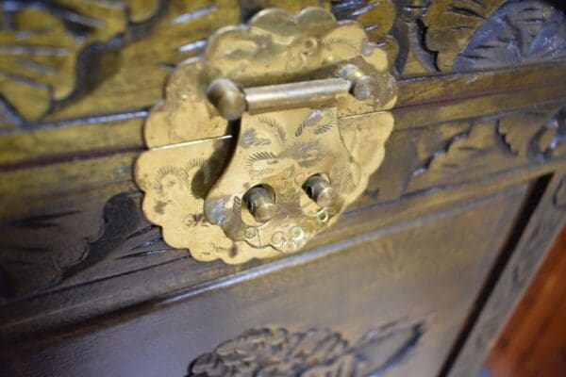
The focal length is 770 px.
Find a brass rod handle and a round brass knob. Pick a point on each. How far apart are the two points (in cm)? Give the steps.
Brass rod handle: pixel (274, 96), depth: about 27.9 cm
Round brass knob: pixel (357, 81), depth: about 29.8 cm
Gap in the image plane: about 3.3 cm
Depth gap = 29.8 - 27.9 = 1.9 cm
Total distance = sqrt(gap in the image plane^2 + depth gap^2) = sqrt(3.3^2 + 1.9^2) = 3.8 cm
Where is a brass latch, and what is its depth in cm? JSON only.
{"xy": [266, 136], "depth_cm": 29.8}
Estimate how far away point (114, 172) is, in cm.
28.3
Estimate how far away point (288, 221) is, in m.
0.326
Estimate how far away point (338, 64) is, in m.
0.301
